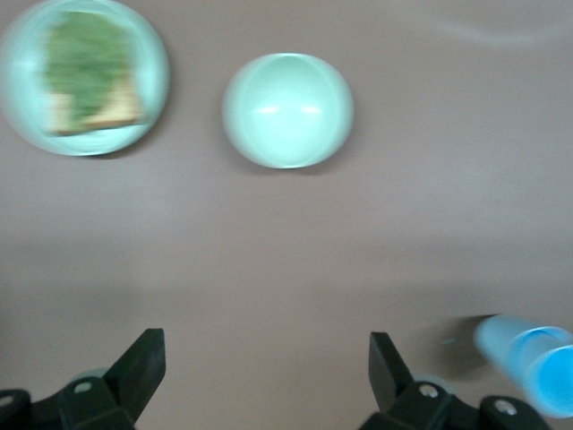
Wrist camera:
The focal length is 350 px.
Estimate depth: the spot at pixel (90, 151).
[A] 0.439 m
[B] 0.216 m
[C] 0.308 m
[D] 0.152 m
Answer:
[A]
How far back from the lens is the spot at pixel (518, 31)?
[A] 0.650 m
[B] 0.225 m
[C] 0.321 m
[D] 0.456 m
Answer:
[D]
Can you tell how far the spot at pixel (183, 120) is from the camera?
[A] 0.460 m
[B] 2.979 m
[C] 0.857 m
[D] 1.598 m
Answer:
[A]
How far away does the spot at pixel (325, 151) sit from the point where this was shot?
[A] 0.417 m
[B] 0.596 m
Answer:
[A]
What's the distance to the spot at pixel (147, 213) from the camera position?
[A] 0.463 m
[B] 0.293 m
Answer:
[A]
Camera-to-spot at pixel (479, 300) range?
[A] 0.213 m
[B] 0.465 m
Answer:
[B]
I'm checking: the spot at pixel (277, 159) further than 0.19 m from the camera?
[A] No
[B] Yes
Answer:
[B]
